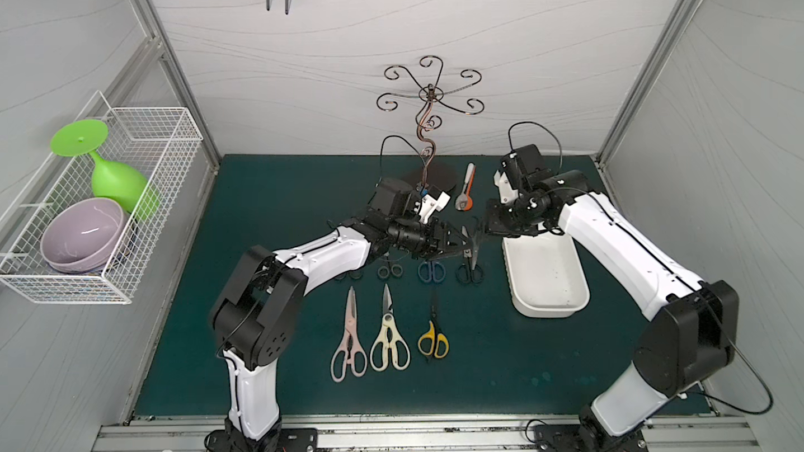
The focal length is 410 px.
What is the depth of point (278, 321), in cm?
49.5
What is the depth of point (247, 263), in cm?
52.7
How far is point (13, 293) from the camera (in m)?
0.574
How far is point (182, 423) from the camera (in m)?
0.813
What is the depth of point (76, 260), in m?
0.564
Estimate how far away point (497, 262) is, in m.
1.003
